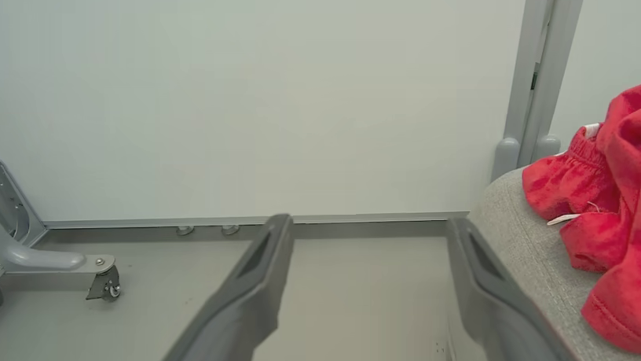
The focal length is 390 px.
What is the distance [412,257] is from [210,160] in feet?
1.43

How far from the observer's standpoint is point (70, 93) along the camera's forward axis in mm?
735

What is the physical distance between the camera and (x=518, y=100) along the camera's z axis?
62.2cm

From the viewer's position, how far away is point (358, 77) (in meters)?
0.65

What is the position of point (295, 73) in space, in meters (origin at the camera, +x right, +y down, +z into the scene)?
(-0.038, -0.172, 0.665)

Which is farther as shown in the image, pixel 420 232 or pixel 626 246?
pixel 420 232

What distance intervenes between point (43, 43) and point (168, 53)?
0.695ft

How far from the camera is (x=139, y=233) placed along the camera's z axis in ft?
3.19

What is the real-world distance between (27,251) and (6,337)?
16.4 centimetres

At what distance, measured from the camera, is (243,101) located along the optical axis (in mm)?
698

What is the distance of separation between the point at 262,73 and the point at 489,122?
385 millimetres

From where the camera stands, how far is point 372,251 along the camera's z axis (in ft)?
2.65

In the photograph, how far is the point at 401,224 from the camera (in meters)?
0.85

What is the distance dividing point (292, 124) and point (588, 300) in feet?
1.82

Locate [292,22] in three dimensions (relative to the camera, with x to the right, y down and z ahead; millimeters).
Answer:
(-40, -239, 631)

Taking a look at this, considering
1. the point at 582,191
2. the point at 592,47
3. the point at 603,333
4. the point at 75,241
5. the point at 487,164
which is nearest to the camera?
the point at 603,333

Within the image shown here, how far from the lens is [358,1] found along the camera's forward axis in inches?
23.78

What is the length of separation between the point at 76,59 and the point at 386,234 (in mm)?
651

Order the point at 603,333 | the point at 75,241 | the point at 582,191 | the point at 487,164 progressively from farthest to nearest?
the point at 75,241 → the point at 487,164 → the point at 582,191 → the point at 603,333

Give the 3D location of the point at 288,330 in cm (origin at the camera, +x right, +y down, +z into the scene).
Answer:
(-5.5, 25.7, 65.1)

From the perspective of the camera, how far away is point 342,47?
63.6cm

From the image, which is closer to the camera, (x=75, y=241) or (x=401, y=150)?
(x=401, y=150)

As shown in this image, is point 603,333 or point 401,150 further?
point 401,150
